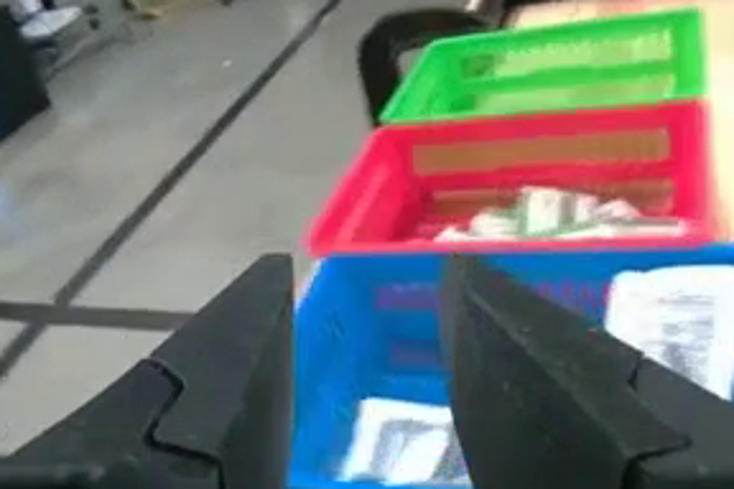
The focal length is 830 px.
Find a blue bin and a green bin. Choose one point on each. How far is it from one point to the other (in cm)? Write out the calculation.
Blue bin: pixel (368, 314), depth ≈ 33.2 cm
Green bin: pixel (610, 59), depth ≈ 47.0 cm
Difference in the image plane ≈ 19.1 cm
Depth difference = 47.0 − 33.2 = 13.8 cm
Distance = √(difference in the image plane² + depth difference²) = √(19.1² + 13.8²) = 23.6 cm
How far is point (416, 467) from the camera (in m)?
0.277
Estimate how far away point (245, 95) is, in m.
3.204
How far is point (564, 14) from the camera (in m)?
0.646
